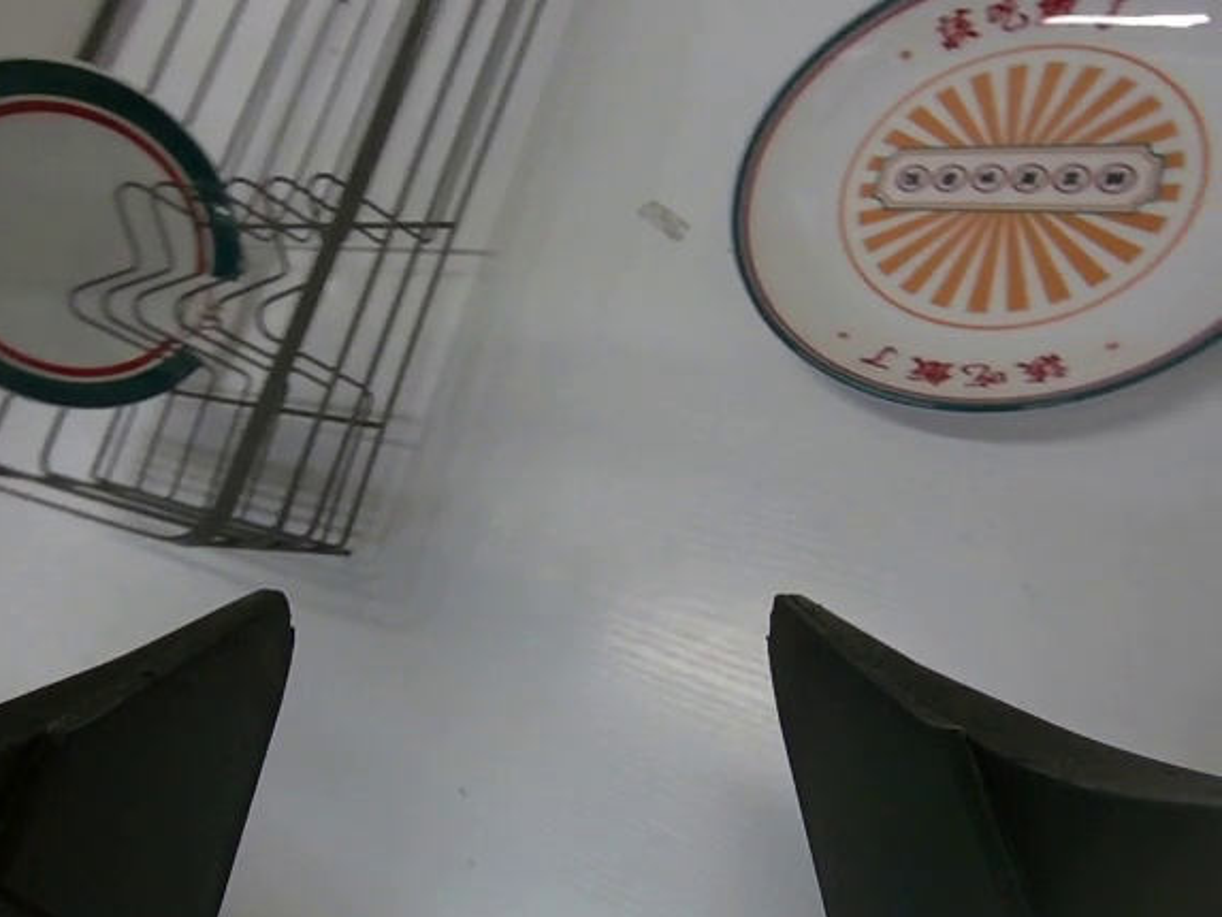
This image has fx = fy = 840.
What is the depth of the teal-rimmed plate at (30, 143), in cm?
42.6
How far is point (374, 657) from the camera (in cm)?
39.0
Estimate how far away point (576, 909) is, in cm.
31.4
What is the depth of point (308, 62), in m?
0.556
